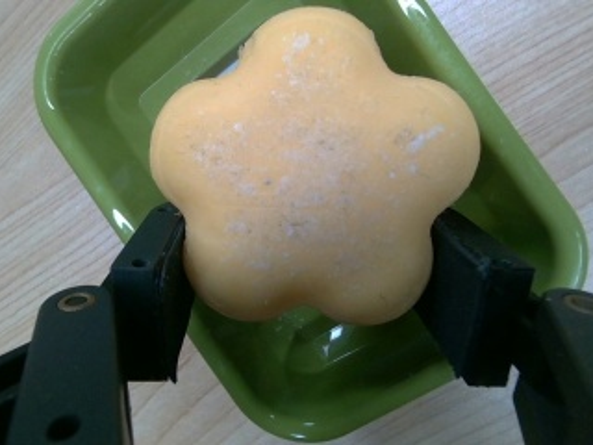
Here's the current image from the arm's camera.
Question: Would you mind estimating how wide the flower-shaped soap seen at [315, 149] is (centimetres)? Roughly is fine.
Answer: 6 centimetres.

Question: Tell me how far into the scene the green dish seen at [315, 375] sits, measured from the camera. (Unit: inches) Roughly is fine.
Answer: 5 inches.

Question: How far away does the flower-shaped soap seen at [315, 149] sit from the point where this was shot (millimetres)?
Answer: 71 millimetres.

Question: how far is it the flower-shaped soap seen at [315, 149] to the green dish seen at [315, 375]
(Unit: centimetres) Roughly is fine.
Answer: 8 centimetres.

